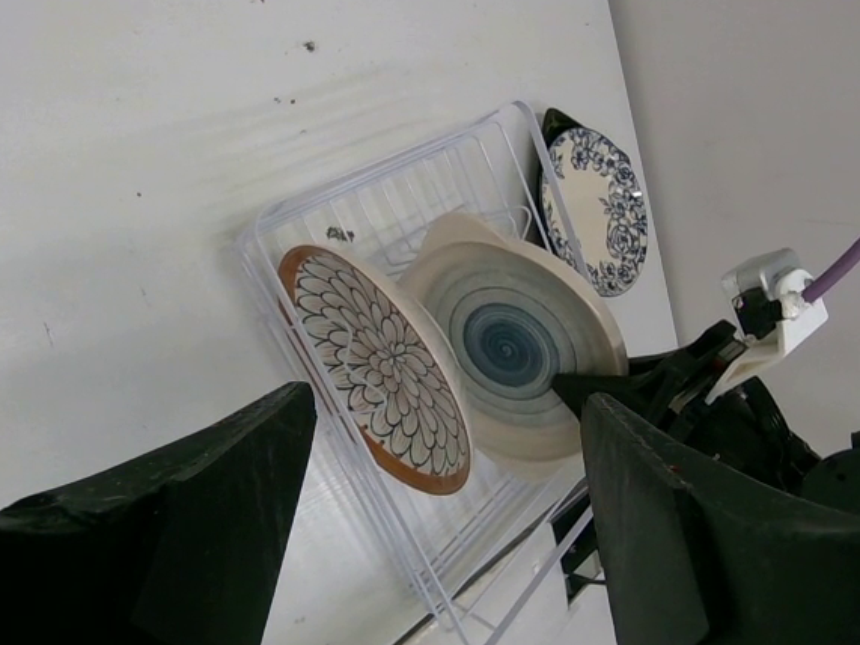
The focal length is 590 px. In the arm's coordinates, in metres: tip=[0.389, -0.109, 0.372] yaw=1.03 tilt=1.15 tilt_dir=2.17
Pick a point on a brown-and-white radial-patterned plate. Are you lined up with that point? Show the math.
Brown-and-white radial-patterned plate: at (381, 369)
Spot straight below the gripper: (113, 391)
Offset right in the picture ≈ 0.166 m
Offset up in the picture ≈ 0.018 m
Picture right, in the arm's axes = (cos(yaw), sin(yaw)) = (cos(1.03), sin(1.03)) = (0.515, 0.857)
Picture up, in the arm's axes = (-sin(yaw), cos(yaw)) = (-0.857, 0.515)
Move = offset right * picture right + offset up * picture up = 0.166 * (0.515, 0.857) + 0.018 * (-0.857, 0.515) = (0.070, 0.152) m
New position = tip + move = (0.389, -0.109) + (0.070, 0.152) = (0.459, 0.043) m
Distance to move = sqrt(0.070^2 + 0.152^2) = 0.167 m
Lined up (within 0.02 m)? 0.167 >= 0.02, so no
